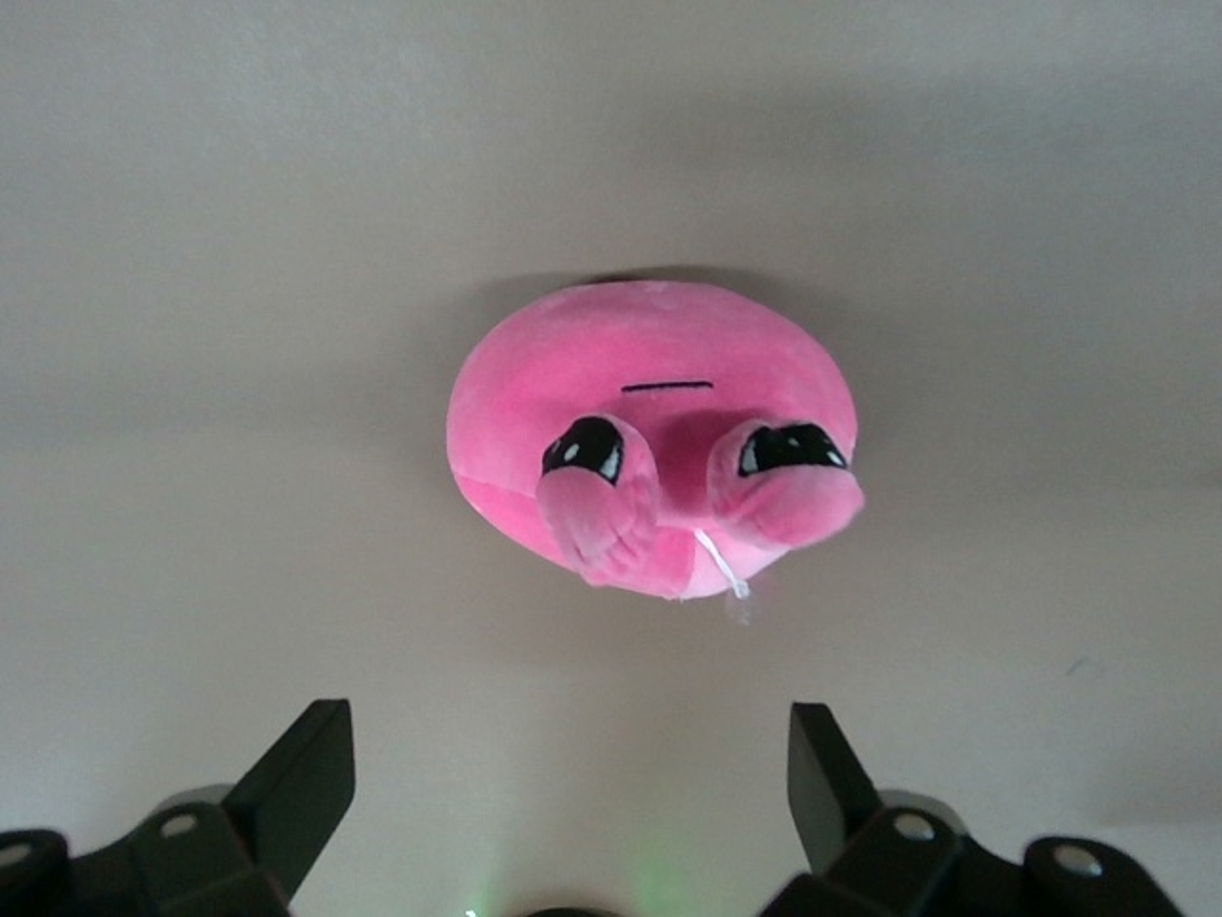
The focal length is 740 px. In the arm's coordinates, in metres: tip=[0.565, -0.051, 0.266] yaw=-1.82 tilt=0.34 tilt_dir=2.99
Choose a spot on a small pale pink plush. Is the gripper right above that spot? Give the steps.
Small pale pink plush: at (652, 430)
Where the gripper would land: (574, 560)
Offset right in the picture ≈ 0.029 m
Offset up in the picture ≈ 0.020 m
Picture right, in the arm's axes = (cos(yaw), sin(yaw)) = (cos(-1.82), sin(-1.82)) = (-0.247, -0.969)
Picture up, in the arm's axes = (-sin(yaw), cos(yaw)) = (0.969, -0.247)
Move = offset right × picture right + offset up × picture up = 0.029 × (-0.247, -0.969) + 0.020 × (0.969, -0.247) = (0.012, -0.033) m
New position = tip + move = (0.565, -0.051) + (0.012, -0.033) = (0.577, -0.084) m
Length of the move = √(0.012² + (-0.033)²) = 0.035 m
Lined up (within 0.02 m)? 0.035 ≥ 0.02, so no
